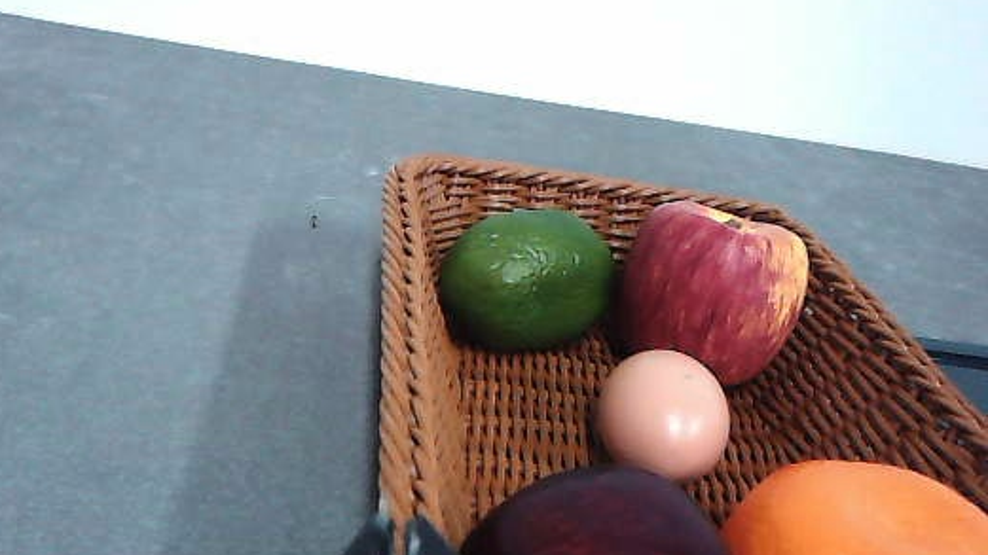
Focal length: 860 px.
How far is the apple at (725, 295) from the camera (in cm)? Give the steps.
Real size ≈ 6.8 cm
Edge pixels: (629, 259), (795, 322)
Size in the image = √((795 − 629)² + (322 − 259)²) = 178 px
Distance from the camera = focal length × real size / size in the image = 860 × 6.8 / 178 = 32.9 cm
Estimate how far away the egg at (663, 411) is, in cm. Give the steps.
Real size ≈ 4.3 cm
Edge pixels: (602, 392), (727, 432)
Size in the image = √((727 − 602)² + (432 − 392)²) = 131 px
Distance from the camera = focal length × real size / size in the image = 860 × 4.3 / 131 = 28.2 cm
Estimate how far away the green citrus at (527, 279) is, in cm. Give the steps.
Real size ≈ 5.7 cm
Edge pixels: (527, 211), (527, 349)
Size in the image = 349 − 211 = 138 px
Distance from the camera = focal length × real size / size in the image = 860 × 5.7 / 138 = 35.5 cm
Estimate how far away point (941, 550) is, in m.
0.211
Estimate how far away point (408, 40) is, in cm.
69.8
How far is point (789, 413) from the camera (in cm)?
34.6
